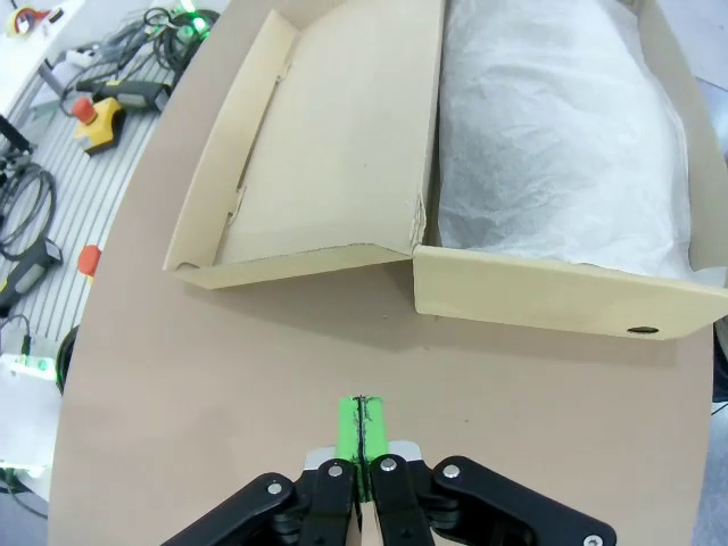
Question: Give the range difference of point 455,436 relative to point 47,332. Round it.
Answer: Approximately -24cm.

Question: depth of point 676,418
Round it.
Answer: Approximately 26cm.

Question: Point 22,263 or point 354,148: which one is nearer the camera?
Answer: Point 354,148.

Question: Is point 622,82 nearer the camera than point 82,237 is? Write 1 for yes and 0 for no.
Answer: 1

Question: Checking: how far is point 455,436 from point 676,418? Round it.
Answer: Approximately 19cm.

